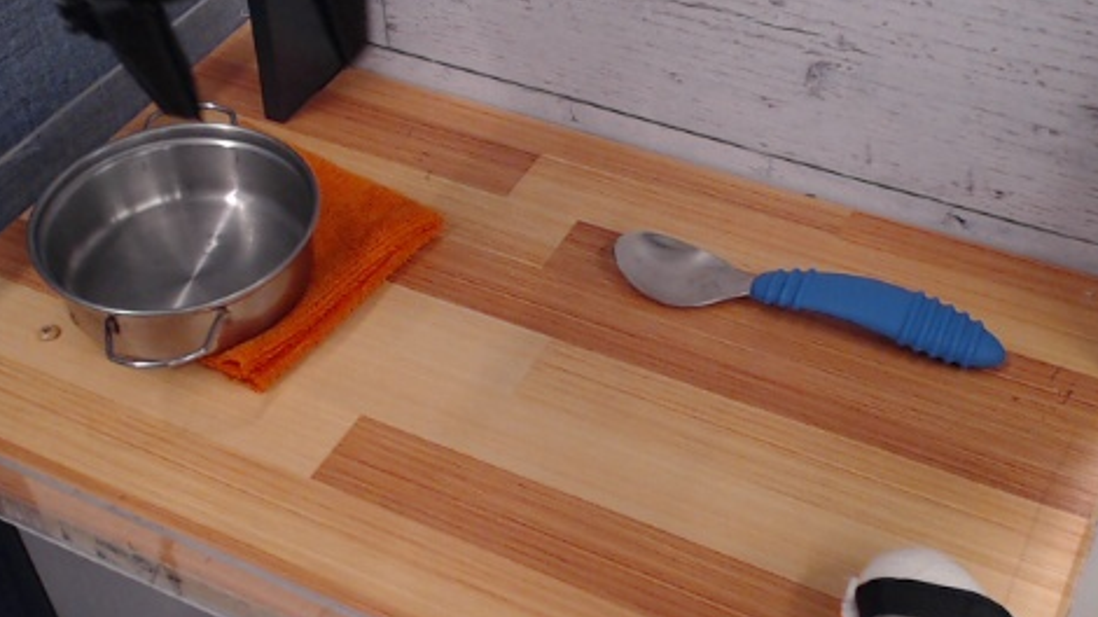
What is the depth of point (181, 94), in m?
0.440
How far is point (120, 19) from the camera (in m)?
0.411
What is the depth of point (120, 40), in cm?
41.6
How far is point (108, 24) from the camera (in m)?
0.411
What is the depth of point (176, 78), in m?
0.434
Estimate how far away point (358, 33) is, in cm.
44.4
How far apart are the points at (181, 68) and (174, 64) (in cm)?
1.5
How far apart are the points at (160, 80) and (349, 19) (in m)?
0.060
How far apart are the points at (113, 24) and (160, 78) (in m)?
0.025
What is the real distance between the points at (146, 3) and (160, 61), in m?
0.019
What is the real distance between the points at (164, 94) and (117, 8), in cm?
3.6
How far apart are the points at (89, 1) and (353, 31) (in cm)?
7.9
